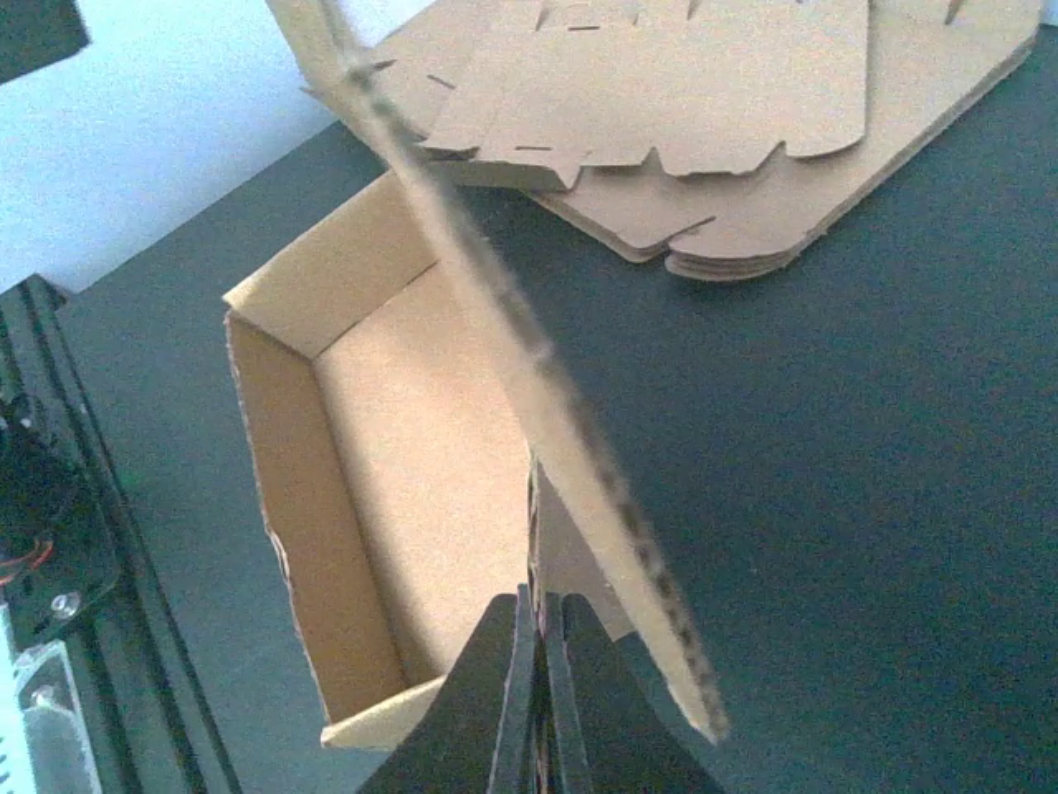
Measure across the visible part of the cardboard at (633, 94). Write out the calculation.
Actual size ~ 32.9 cm
Opposite edges: (452, 94), (865, 94)
Size in pixels = 865 - 452 = 413 px
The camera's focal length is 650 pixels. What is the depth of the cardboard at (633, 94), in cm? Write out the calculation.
Depth = focal length * actual size / size in pixels = 650 * 32.9 / 413 = 51.8 cm
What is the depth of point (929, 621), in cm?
27.5
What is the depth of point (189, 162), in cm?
65.9
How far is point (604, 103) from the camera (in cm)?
52.2
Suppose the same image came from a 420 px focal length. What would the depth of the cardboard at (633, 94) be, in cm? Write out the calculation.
Depth = focal length * actual size / size in pixels = 420 * 32.9 / 413 = 33.5 cm
